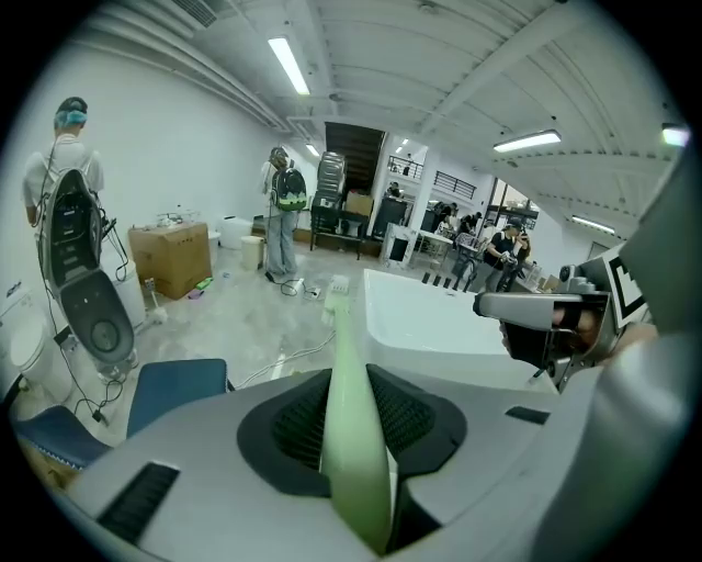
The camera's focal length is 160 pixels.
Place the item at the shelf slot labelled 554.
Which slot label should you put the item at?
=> Slot 554
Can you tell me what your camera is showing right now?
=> A fisheye view of a white-walled indoor workspace with several people, a large cardboard box, a white tub-like fixture and cables on the floor, with gripper parts in the foreground.
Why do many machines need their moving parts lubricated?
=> Lubrication reduces friction and wear between the parts that rub together.
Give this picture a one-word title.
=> Workshop
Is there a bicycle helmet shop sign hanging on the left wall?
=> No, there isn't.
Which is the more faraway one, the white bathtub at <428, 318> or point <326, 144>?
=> point <326, 144>
